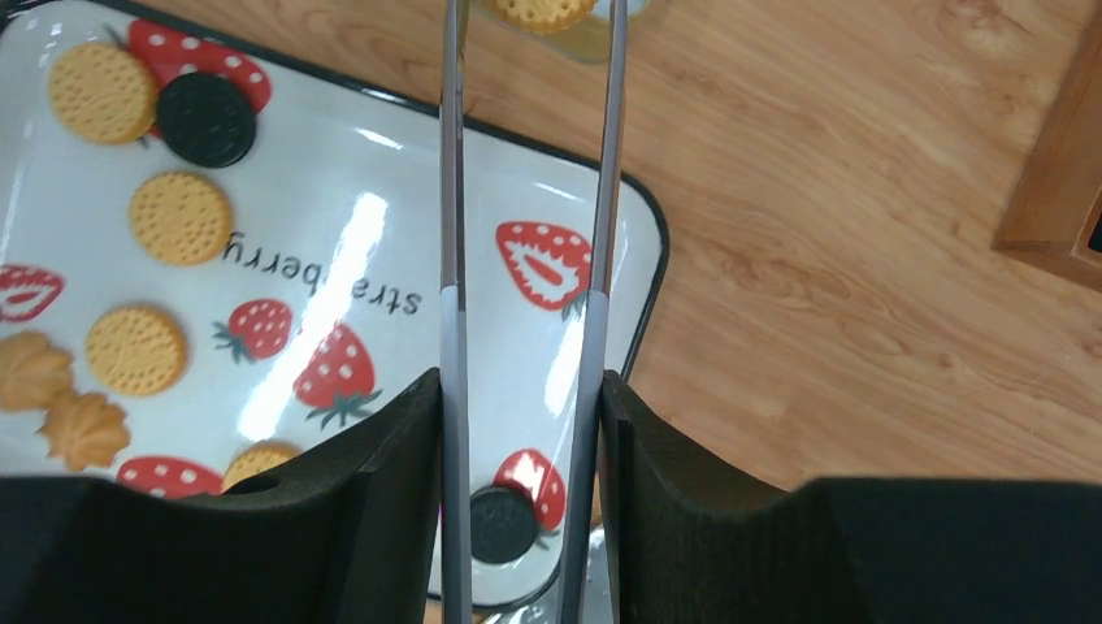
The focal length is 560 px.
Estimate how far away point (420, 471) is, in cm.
11.3
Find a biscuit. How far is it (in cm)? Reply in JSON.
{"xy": [181, 215], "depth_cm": 28.4}
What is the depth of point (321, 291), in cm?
30.6
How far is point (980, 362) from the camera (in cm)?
35.0
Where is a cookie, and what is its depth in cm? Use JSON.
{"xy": [102, 87], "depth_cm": 27.2}
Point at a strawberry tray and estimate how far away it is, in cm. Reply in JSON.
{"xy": [304, 311], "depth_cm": 30.6}
